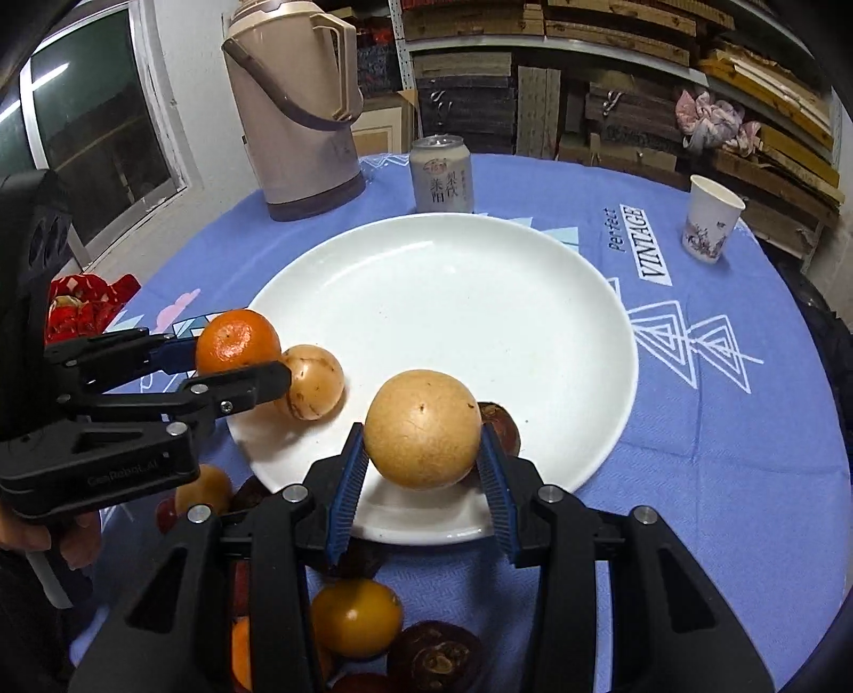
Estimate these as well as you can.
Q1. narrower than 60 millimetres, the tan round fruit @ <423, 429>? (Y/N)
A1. Y

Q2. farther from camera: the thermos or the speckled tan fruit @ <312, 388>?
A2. the thermos

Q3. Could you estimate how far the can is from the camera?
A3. 290 millimetres

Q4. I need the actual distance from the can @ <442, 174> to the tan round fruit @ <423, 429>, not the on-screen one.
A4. 276 millimetres

